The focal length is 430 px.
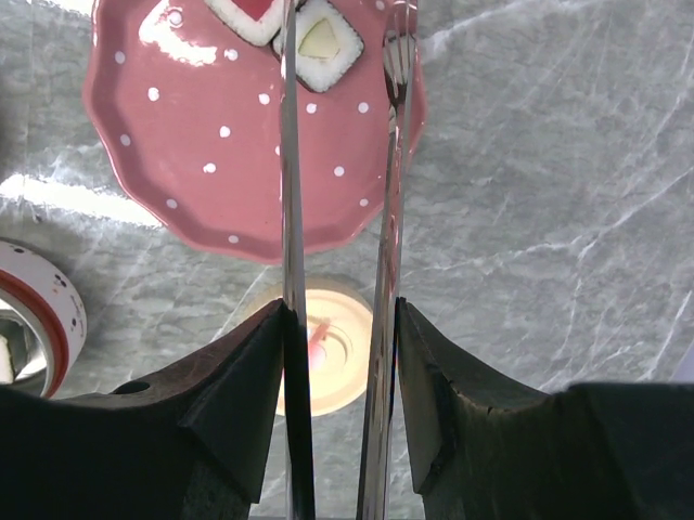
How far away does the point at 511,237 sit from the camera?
347mm

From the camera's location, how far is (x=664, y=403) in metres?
0.034

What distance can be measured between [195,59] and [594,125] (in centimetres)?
28.8

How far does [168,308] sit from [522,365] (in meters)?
0.314

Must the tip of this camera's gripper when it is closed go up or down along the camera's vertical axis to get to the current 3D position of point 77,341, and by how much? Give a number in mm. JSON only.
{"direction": "down", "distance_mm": 36}

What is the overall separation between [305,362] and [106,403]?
82mm

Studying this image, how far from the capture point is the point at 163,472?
0.198ft

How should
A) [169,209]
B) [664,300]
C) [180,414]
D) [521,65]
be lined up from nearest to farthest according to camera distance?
[180,414], [169,209], [521,65], [664,300]

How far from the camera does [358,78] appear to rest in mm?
268

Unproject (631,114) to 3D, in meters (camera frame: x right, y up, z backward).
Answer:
(0.215, 0.112, -0.329)

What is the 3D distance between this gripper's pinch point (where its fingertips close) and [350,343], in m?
0.194

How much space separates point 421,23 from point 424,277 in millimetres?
182

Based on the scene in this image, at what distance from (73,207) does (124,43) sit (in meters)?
0.108

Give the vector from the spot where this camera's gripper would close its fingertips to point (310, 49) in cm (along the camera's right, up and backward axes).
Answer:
(-2.0, 13.5, -8.7)

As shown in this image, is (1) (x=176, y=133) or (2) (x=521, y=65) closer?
(1) (x=176, y=133)

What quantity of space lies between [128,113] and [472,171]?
9.17 inches

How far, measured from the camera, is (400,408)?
0.391m

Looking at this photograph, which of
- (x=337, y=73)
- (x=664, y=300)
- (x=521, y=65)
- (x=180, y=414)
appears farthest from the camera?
(x=664, y=300)

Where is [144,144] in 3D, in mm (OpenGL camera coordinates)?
(-128, 69, -258)

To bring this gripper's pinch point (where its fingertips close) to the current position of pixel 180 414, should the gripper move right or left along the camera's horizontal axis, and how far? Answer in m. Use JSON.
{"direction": "left", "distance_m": 0.021}

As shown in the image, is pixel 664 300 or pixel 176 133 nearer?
pixel 176 133

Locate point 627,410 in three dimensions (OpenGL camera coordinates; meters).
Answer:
(0.021, -0.012, -0.033)

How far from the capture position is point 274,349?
13.0 centimetres

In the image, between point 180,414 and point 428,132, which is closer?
point 180,414

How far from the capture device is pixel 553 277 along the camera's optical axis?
0.371 m

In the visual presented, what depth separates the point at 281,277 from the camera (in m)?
0.319

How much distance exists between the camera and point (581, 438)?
0.034 m
